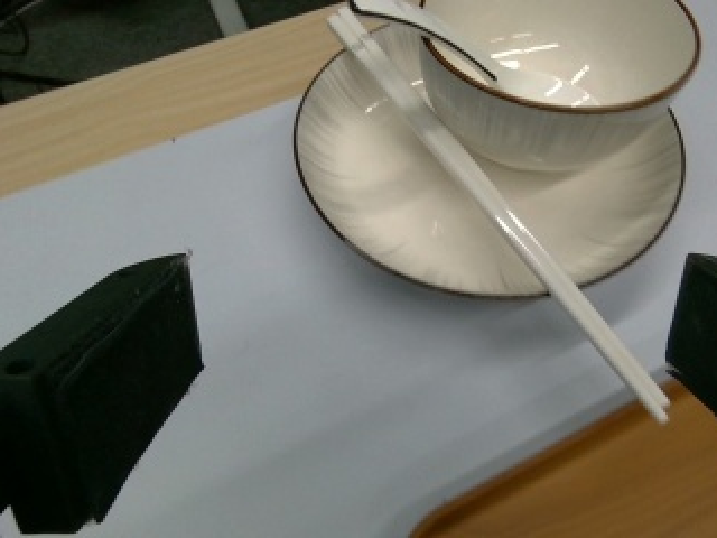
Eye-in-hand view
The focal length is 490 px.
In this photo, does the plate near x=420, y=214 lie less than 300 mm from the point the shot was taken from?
yes
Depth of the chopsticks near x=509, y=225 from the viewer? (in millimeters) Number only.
191
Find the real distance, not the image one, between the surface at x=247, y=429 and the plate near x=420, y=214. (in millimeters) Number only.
123
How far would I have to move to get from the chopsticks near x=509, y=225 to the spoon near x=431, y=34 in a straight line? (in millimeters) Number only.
81
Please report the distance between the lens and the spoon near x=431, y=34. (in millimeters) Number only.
190
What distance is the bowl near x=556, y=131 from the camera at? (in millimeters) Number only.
178
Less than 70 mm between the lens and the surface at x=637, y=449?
no
